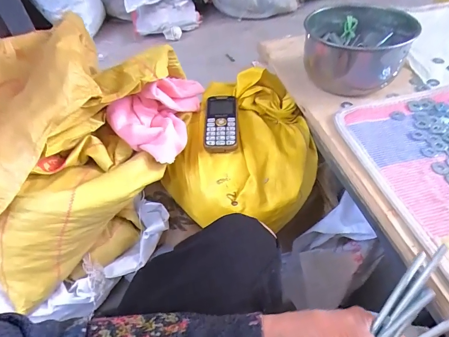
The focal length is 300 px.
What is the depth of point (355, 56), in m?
0.486
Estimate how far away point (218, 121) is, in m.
0.545
